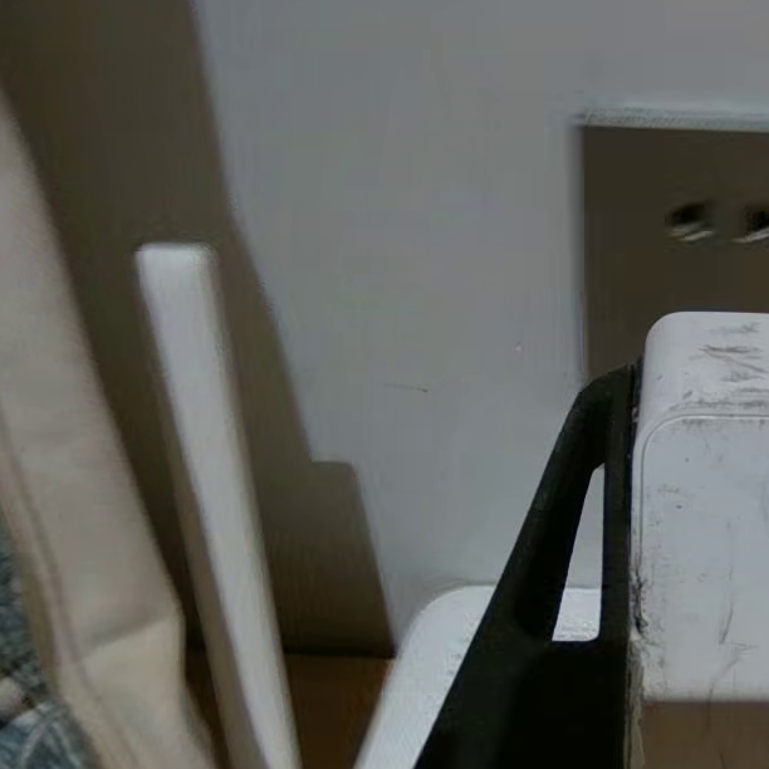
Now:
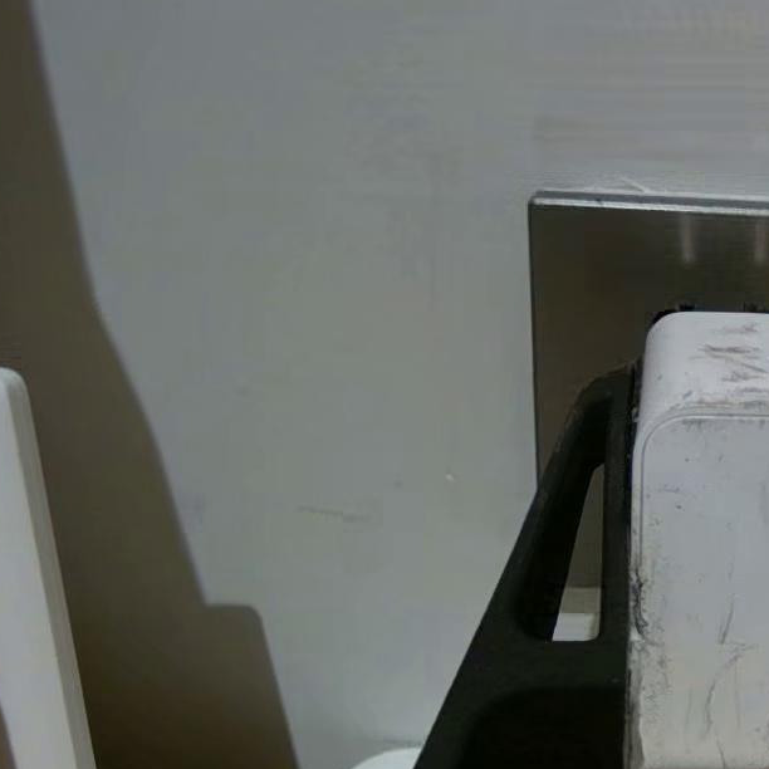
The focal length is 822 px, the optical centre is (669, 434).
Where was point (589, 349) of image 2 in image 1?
[620, 242]
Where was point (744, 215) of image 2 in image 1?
[743, 131]
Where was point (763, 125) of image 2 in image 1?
[758, 54]
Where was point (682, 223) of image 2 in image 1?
[695, 139]
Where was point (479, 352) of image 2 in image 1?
[532, 247]
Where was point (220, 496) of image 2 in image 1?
[326, 370]
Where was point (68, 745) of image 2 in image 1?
[242, 536]
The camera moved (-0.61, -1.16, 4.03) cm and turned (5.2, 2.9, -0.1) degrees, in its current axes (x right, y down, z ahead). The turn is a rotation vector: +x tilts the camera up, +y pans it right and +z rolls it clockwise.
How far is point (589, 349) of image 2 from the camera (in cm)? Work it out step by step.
In image 1: (620, 242)
Lens distortion: small
Corrected for the turn = (620, 242) rotated by (-5.2, -2.9, 0.1) degrees = (580, 318)
Shift in y = 318 − 349 = -31 px
Pixels from centre = 318 − 434 = -116 px
Depth = (focal length × move down − pixels from centre × move ahead) / shift = (822 × (-1.16) − (-116) × 4.03) / (-31) = (-953.52 − (-467.48)) / (-31) = -486.04 / (-31) = 15.7 cm
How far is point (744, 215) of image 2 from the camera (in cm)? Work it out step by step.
In image 1: (743, 131)
Lens distortion: small
Corrected for the turn = (743, 131) rotated by (-5.2, -2.9, 0.1) degrees = (700, 214)
Shift in x = 700 − 744 = -44 px
Pixels from centre = 700 − 669 = 31 px
Depth = (focal length × move right − pixels from centre × move ahead) / shift = (822 × (-0.61) − 31 × 4.03) / (-44) = (-501.42 − 124.93) / (-44) = -626.35 / (-44) = 14.2 cm
